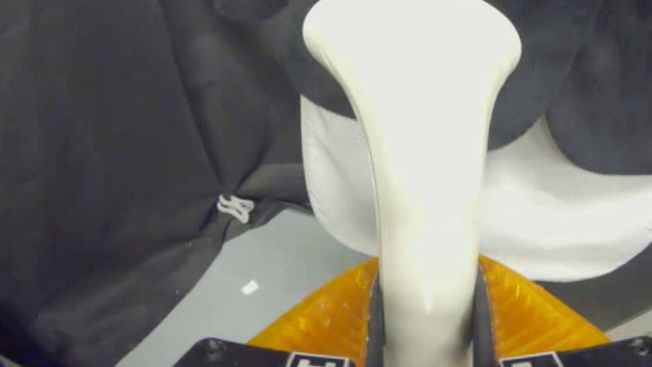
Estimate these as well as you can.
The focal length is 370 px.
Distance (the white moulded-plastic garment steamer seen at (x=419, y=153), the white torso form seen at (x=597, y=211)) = 217 mm.
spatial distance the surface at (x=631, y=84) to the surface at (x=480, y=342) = 198 mm.
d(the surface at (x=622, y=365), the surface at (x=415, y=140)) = 102 mm.
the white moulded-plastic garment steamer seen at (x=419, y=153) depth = 122 mm.
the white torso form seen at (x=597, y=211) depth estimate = 237 mm.
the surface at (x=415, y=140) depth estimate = 122 mm.
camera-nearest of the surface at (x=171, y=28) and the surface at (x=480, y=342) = The surface at (x=480, y=342).
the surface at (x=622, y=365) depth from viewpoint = 53 mm.
